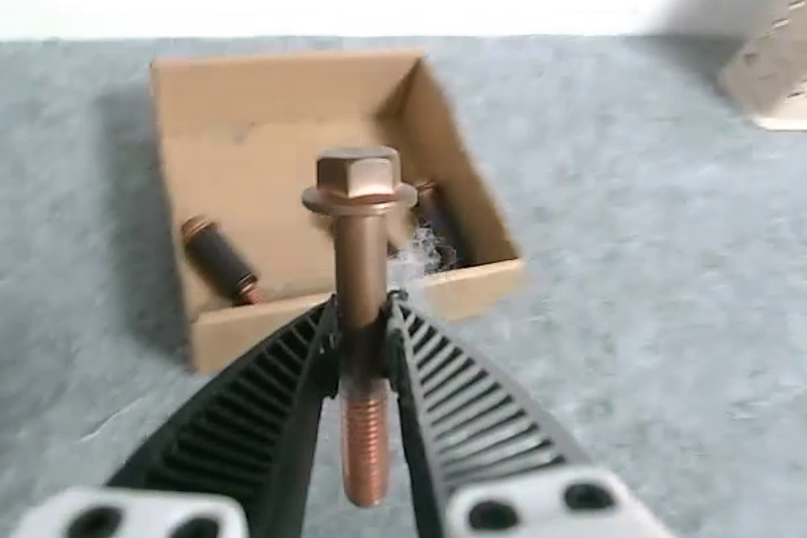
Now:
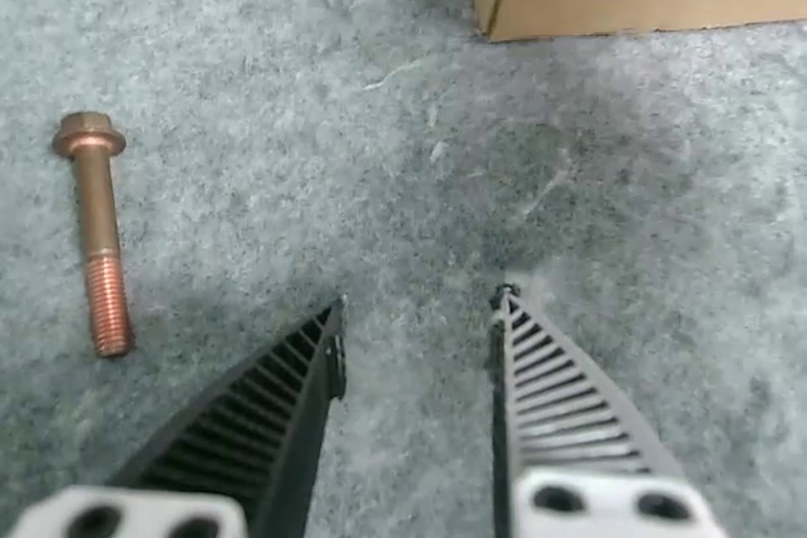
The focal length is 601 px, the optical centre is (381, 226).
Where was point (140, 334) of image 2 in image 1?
out of view
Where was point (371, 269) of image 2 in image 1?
out of view
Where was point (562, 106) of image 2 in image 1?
hidden
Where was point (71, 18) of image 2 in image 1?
out of view
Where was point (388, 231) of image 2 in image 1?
out of view
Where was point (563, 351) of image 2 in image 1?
on the gripper
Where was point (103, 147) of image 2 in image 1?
out of view
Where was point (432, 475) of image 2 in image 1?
out of view
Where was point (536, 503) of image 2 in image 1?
on the gripper
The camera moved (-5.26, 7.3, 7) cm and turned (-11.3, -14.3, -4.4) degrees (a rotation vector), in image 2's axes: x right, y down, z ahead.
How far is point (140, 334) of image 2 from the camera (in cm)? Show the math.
In image 1: out of view, so can't triangulate
Depth by eye ≈ 17.1 cm
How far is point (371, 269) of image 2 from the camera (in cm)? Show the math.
In image 1: out of view, so can't triangulate
Depth by eye ≈ 18.2 cm
